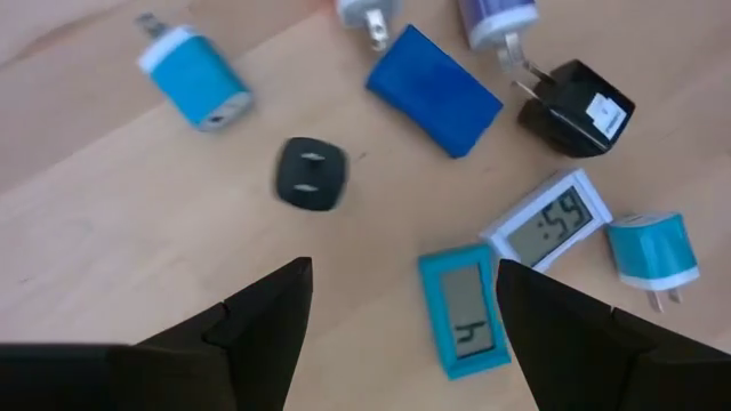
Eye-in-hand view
Compute the depth of the white-framed display at x=548, y=220 in camera coordinates. Answer in millimetres.
Answer: 198 mm
How much must you move, and which ways, to put your fingers on the teal-framed little display at x=463, y=311 in millimetres?
Answer: Right 39 mm; down 61 mm; forward 68 mm
need to line the fingers up with the black round adapter at x=308, y=175, which way, left or right?
Answer: Left
Which is the shorter reach from the fingertips, the light blue plug block at x=651, y=254 or the black plug cube at x=576, y=109?
Answer: The black plug cube
What's the lateral misalignment of the dark blue flat block at x=433, y=74 relative to the jaws in millimetres?
Answer: Right 21 mm
